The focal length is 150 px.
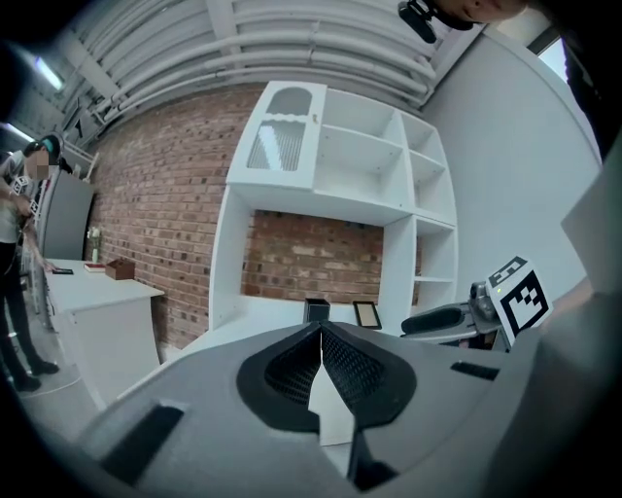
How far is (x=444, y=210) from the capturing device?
0.58 m

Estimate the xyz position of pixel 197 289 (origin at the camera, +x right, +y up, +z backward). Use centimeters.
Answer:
(-64.5, -22.5, -66.7)

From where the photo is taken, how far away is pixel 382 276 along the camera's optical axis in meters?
0.68

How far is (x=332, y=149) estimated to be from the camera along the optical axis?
2.016ft

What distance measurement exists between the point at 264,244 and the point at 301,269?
228mm

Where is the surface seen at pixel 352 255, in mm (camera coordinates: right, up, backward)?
(197, -36, -765)

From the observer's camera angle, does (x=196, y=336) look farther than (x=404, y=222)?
Yes

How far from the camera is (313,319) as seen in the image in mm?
512

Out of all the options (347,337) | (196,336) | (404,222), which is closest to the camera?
(347,337)

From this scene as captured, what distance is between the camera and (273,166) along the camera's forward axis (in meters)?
0.44

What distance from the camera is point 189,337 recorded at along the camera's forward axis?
0.63 metres

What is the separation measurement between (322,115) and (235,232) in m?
0.59

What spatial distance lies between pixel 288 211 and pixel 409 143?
914 mm

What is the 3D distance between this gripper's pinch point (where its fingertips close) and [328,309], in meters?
0.45

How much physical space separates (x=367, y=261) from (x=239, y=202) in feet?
2.23

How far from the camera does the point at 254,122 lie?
17.58 inches

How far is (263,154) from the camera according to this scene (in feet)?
1.46

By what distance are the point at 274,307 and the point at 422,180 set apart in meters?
1.06

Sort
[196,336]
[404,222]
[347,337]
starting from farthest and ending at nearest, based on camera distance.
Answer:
[196,336] > [404,222] > [347,337]

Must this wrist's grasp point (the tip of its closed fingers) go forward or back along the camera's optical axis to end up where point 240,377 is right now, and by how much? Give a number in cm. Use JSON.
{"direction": "back", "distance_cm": 6.7}

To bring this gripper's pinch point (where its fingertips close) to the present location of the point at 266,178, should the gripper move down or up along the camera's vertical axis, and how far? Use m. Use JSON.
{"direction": "up", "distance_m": 0.279}

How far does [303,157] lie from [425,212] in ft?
1.68

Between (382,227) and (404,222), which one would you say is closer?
(404,222)

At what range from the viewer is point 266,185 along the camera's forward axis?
0.44m

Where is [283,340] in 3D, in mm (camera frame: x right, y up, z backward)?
(-19, -55, -78)

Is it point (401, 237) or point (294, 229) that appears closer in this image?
point (401, 237)

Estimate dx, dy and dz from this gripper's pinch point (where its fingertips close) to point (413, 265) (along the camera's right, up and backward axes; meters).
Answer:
(0.356, -0.008, -0.373)
